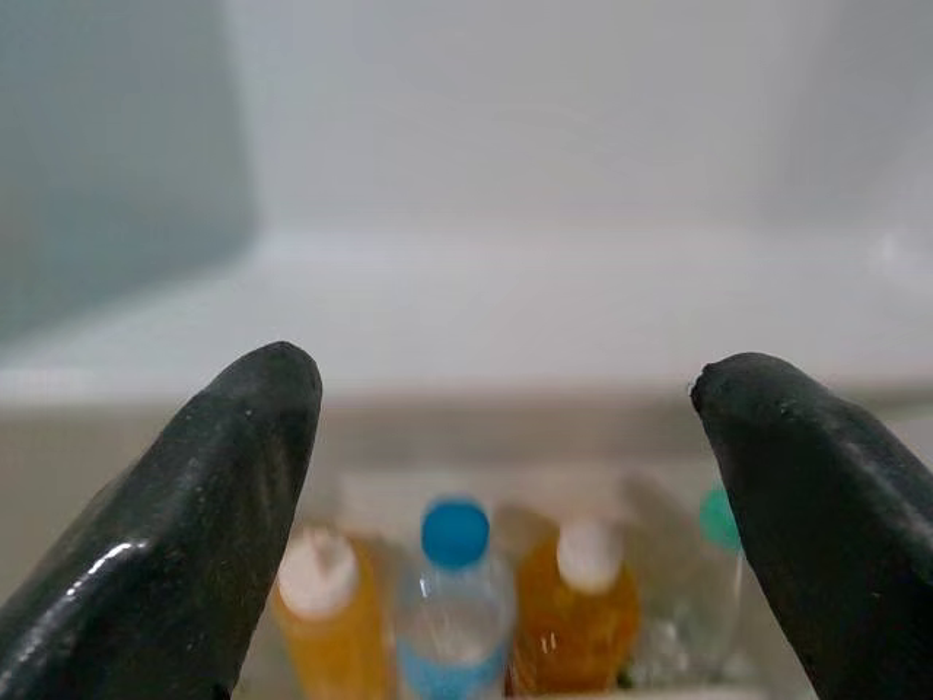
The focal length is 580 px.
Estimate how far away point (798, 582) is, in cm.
7.3
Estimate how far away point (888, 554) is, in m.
0.060
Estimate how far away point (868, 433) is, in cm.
6.8
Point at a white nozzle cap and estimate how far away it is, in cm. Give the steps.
Pixel: (318, 572)
Opposite edges: (319, 528), (319, 617)
Size in pixels = 617 - 528 = 89 px
Actual size ≈ 3.9 cm
Distance from the camera = focal length * actual size / size in pixels = 580 * 3.9 / 89 = 25.4 cm
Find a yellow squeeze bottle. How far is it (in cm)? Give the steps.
Pixel: (578, 601)
Opposite edges: (518, 604), (639, 613)
Size in pixels = sqrt((639 - 518)^2 + (613 - 604)^2) = 121 px
Actual size ≈ 5.6 cm
Distance from the camera = focal length * actual size / size in pixels = 580 * 5.6 / 121 = 26.8 cm
